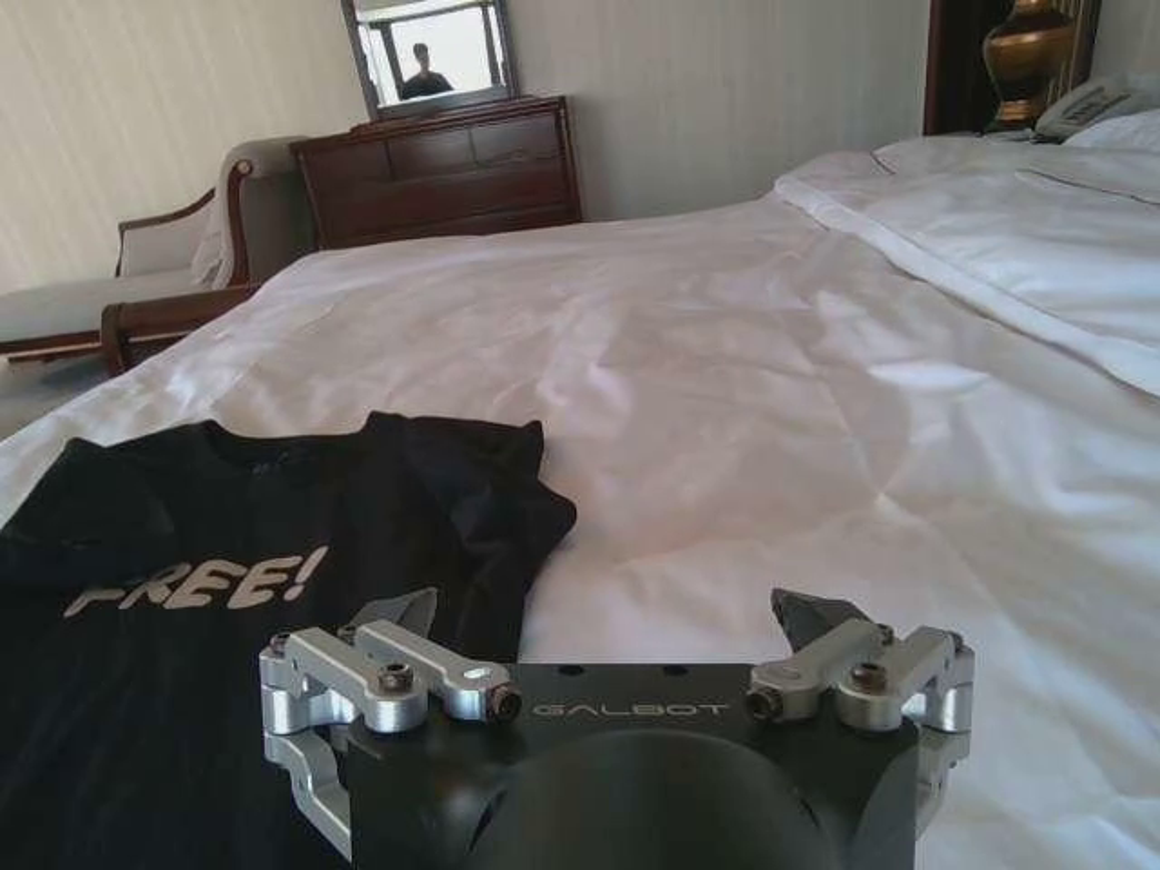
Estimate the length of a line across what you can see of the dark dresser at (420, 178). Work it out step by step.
Physical span ≈ 113.1 cm
Edge pixels: (308, 194), (572, 157)
Span in the image = √((572 − 308)² + (194 − 157)²) = 267 px
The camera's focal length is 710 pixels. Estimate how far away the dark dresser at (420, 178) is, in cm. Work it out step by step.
Depth = focal length × physical span / span in the image = 710 × 113.1 / 267 = 300.8 cm
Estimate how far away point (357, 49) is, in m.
3.112
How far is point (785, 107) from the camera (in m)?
3.176
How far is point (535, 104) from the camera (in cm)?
279.3
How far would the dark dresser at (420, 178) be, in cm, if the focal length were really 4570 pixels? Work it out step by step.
Depth = focal length × physical span / span in the image = 4570 × 113.1 / 267 = 1935.8 cm
